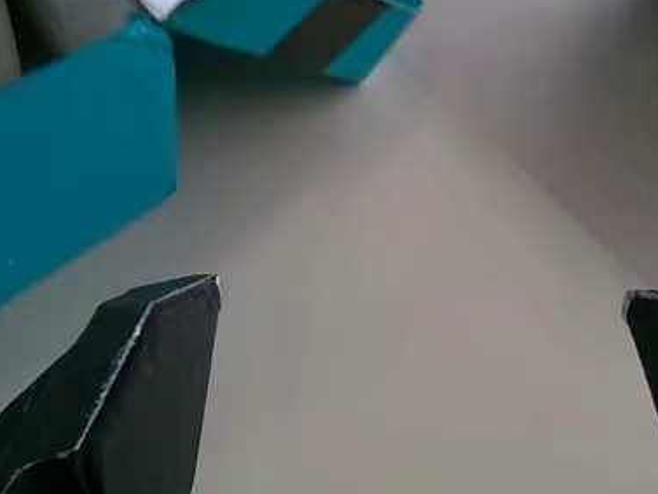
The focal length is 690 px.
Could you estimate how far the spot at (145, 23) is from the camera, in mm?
From where the picture was taken, the spot at (145, 23) is about 164 mm away.
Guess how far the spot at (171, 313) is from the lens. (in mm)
The z-distance from the camera to the spot at (171, 313) is 83 mm.
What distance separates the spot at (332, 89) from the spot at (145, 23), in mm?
The distance of the spot at (332, 89) from the spot at (145, 23) is about 112 mm.
